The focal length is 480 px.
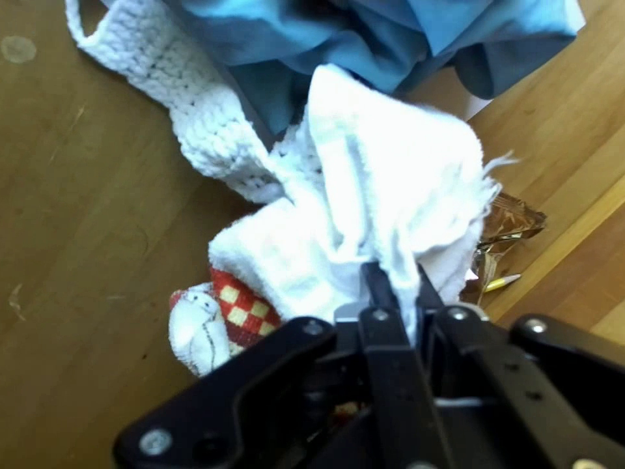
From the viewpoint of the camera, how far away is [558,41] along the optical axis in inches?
9.12

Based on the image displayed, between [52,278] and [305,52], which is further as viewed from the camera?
[52,278]

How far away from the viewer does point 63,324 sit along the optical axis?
14.02 inches

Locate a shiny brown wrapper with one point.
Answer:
(508, 218)

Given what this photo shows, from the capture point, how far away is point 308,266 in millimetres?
164

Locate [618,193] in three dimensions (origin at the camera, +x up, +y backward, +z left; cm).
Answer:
(3.3, -38.9, -24.7)

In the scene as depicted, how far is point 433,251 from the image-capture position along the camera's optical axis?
159mm

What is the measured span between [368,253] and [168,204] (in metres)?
0.202

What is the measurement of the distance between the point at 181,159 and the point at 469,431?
260 mm

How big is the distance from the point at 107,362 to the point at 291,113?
0.253 metres

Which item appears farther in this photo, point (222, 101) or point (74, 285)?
point (74, 285)

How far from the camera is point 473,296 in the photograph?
1.344 feet

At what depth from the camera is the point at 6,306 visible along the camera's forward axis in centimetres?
33.9

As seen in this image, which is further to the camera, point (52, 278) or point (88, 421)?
point (88, 421)

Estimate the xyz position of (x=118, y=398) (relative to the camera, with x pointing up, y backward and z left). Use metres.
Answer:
(-0.140, -0.406, 0.165)

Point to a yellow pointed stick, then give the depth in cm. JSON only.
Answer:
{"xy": [501, 283], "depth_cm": 41.4}

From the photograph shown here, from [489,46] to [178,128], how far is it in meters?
0.173

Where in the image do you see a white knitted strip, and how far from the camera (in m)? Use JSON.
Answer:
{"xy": [196, 110], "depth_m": 0.267}

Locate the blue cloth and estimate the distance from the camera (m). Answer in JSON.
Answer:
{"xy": [372, 39], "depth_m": 0.234}

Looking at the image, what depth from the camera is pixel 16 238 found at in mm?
313

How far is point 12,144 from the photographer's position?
281 mm
